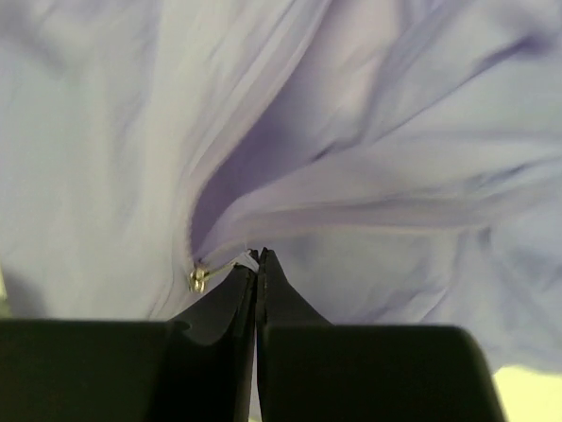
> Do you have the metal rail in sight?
Nope
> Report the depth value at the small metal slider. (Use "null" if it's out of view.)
That's 27.5 centimetres.
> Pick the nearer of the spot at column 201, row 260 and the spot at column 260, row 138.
Closer: the spot at column 260, row 138
